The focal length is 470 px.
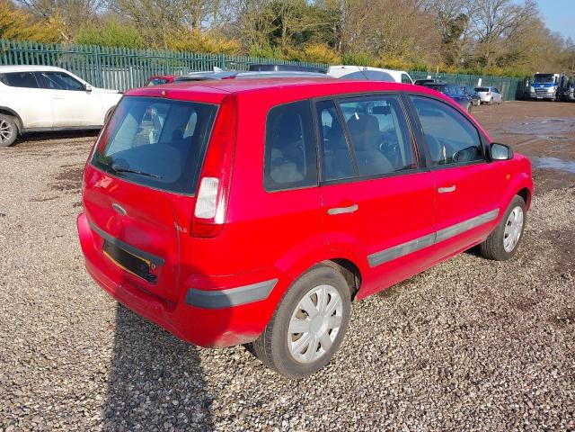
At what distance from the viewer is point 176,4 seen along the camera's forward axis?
84.6 feet

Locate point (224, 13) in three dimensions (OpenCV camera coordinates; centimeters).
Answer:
(-375, -1201, 2802)

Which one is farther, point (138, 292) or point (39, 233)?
point (39, 233)

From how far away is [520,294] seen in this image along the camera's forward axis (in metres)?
4.13

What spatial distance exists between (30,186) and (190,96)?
573cm

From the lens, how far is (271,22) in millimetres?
33812

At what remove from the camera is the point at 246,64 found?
21062 mm

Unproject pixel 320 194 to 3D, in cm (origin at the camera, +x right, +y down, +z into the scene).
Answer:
(19, -12, 271)

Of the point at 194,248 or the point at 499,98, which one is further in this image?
the point at 499,98

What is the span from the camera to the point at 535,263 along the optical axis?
485 cm

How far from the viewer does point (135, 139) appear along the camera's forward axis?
3.00 m

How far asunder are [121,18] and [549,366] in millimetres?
28635

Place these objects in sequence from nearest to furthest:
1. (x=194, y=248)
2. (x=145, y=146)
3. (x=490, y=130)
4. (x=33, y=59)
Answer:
(x=194, y=248), (x=145, y=146), (x=33, y=59), (x=490, y=130)

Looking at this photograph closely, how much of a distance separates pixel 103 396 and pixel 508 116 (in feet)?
91.2

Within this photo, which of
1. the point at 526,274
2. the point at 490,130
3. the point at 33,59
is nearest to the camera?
the point at 526,274

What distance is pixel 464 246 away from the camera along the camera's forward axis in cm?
412

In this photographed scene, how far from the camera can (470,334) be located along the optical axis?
11.4ft

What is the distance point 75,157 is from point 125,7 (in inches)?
767

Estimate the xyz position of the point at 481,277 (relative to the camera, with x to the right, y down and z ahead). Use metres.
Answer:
(1.82, 0.58, 4.44)

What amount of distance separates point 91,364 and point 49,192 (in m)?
4.79

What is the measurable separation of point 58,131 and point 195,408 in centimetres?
1162

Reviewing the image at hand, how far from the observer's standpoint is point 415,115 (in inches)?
138
